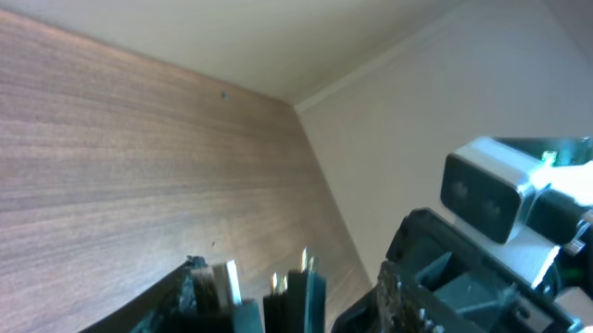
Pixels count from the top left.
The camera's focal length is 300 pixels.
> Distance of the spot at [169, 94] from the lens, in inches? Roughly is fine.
I'd estimate 19 in.
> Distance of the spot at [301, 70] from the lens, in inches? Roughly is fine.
I'd estimate 29 in.
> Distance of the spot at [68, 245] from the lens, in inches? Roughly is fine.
I'd estimate 11 in.
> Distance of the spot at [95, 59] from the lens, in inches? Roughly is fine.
I'd estimate 16 in.
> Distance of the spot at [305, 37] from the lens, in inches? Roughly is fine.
I'd estimate 24 in.
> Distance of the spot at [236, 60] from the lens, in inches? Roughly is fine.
I'd estimate 23 in.
